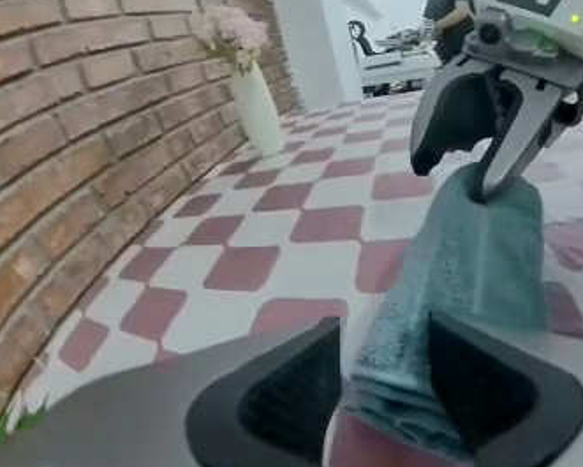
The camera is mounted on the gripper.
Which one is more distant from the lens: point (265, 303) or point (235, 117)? Point (235, 117)
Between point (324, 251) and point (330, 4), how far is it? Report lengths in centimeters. 113.6 centimetres
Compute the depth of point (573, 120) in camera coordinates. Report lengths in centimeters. 10.9 centimetres
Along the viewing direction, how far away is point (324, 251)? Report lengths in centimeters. 28.1 centimetres
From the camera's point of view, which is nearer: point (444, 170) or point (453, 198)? Point (453, 198)
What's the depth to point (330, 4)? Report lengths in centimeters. 86.6 centimetres
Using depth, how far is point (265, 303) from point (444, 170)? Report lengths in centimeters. 28.0 centimetres
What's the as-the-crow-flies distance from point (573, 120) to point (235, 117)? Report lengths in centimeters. 74.5 centimetres
